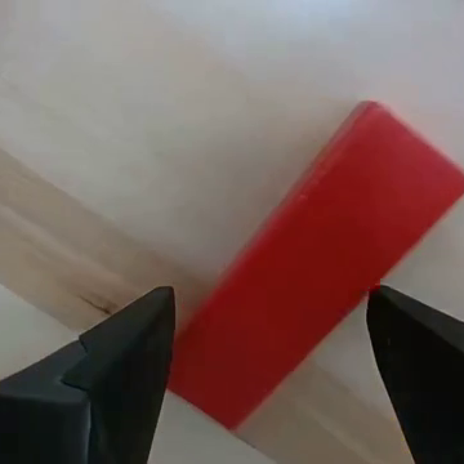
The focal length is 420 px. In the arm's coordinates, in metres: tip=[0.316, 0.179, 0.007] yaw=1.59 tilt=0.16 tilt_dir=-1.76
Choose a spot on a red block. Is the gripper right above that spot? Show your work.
Red block: pixel (239, 348)
Going straight down, the gripper lands at: (272, 305)
Gap right in the picture: about -0.008 m
Gap up in the picture: about -0.014 m
Picture right, in the arm's axes = (cos(yaw), sin(yaw)) = (cos(1.59), sin(1.59)) = (-0.019, 1.000)
Picture up, in the arm's axes = (-sin(yaw), cos(yaw)) = (-1.000, -0.019)
Move = gap right * picture right + gap up * picture up = -0.008 * (-0.019, 1.000) + (-0.014) * (-1.000, -0.019) = (0.014, -0.008) m
Goal = tip + move = (0.316, 0.179) + (0.014, -0.008) = (0.330, 0.171) m
Distance to move = sqrt(0.014^2 + (-0.008)^2) = 0.016 m
Lined up (within 0.02 m)? 0.016 < 0.02, so yes
